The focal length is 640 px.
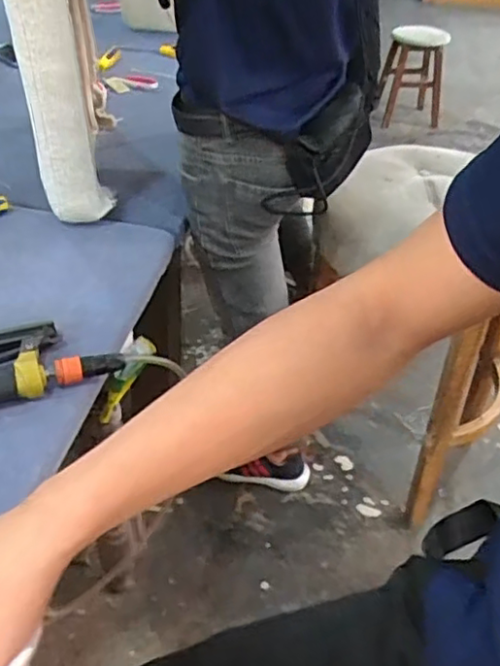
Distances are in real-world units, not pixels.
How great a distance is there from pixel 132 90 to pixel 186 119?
636 millimetres

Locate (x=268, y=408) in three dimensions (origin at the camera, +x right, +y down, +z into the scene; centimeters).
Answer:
(1.1, 4.7, 41.9)

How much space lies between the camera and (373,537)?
4.769 ft

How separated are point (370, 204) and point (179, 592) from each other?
88.6 cm

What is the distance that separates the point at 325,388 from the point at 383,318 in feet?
0.197

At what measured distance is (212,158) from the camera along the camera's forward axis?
904 mm

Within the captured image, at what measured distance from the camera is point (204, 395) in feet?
1.358

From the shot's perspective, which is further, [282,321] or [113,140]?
[113,140]

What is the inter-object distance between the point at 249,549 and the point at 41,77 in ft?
3.537

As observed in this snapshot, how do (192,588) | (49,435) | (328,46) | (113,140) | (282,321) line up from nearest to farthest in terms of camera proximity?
(282,321) < (49,435) < (328,46) < (113,140) < (192,588)

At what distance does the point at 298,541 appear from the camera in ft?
4.856

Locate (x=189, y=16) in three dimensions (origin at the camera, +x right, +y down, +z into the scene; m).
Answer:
(-0.075, -0.396, 0.768)

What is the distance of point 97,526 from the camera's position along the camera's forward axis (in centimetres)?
38.0

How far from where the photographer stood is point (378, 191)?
3.984ft

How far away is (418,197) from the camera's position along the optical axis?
119.8 cm

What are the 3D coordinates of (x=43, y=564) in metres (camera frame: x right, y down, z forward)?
(-0.116, 0.128, 0.367)

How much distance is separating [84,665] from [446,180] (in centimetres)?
115.6

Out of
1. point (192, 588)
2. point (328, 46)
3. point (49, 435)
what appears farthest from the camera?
point (192, 588)

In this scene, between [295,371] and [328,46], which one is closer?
[295,371]

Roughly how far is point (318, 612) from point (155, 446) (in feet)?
0.842

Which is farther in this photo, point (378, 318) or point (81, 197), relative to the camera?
point (81, 197)

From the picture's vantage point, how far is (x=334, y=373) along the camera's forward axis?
0.434m

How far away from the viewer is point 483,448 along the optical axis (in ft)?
5.658
